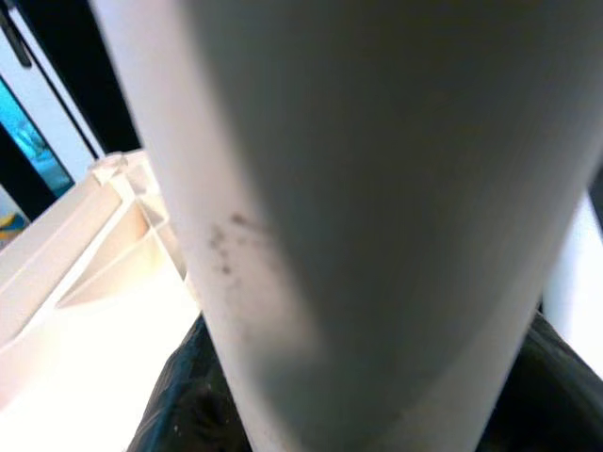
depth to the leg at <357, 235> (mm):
54
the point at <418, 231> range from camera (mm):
54
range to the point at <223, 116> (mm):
53
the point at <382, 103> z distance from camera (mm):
50
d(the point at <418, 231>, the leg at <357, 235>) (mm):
9
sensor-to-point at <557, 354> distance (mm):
64
